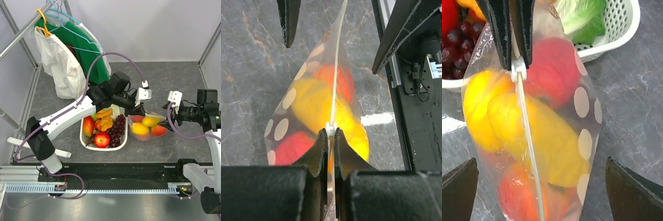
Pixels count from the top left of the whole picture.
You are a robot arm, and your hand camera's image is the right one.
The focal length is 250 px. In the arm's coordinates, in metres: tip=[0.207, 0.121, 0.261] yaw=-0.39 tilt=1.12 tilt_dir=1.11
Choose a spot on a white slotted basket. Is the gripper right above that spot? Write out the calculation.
White slotted basket: at (615, 25)
Where the gripper would land: (519, 187)
Offset right in the image ≈ 0.153 m
Offset up in the image ≈ 0.267 m
Image right, in the arm's axes = (cos(yaw), sin(yaw)) = (cos(-0.39), sin(-0.39)) = (0.925, -0.380)
Image up, in the arm's axes = (-sin(yaw), cos(yaw)) = (0.380, 0.925)
Move = offset right · image right + offset up · image up = 0.153 · (0.925, -0.380) + 0.267 · (0.380, 0.925) = (0.243, 0.189) m
New position = tip + move = (0.207, 0.121) + (0.243, 0.189) = (0.450, 0.310) m
Length of the move = √(0.243² + 0.189²) = 0.308 m
Lined up (within 0.02 m)? 0.308 ≥ 0.02, so no
